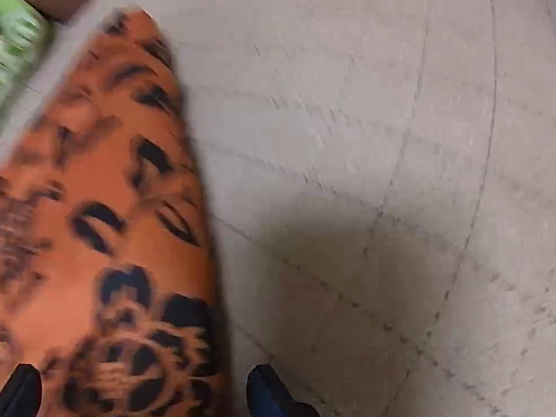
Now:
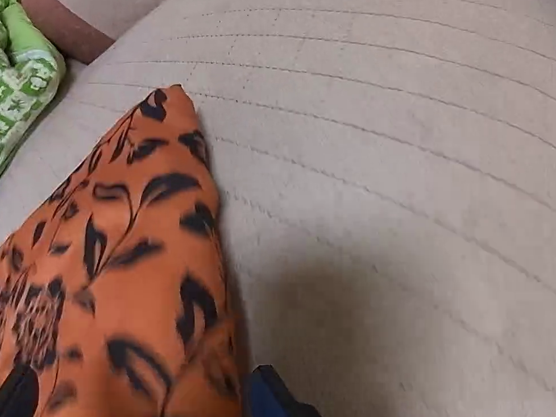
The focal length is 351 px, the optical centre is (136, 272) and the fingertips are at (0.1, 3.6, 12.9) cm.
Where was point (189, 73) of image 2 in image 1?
[159, 4]
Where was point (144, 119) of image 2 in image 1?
[108, 38]
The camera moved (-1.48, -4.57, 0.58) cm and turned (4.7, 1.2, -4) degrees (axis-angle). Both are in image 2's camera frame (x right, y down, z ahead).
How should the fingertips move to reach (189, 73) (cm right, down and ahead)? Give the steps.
Match in image 1: (159, 4)
Lens distortion: too large to triangulate
Estimated depth ≈ 25.6 cm
Right of the camera ≈ 4.4 cm
Down from the camera ≈ -16.6 cm
Offset = (right, down, depth) - fingertips = (4.4, -16.6, 25.6) - (0.1, 3.6, 12.9) = (4.3, -20.2, 12.7) cm
Between the fingers? no
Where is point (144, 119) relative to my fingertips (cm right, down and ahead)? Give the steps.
Match in image 1: (108, 38)
Lens distortion: too large to triangulate
Estimated depth ≈ 21.0 cm
Right of the camera ≈ 0.5 cm
Down from the camera ≈ -9.8 cm
Offset = (right, down, depth) - fingertips = (0.5, -9.8, 21.0) - (0.1, 3.6, 12.9) = (0.4, -13.4, 8.1) cm
Between the fingers? no
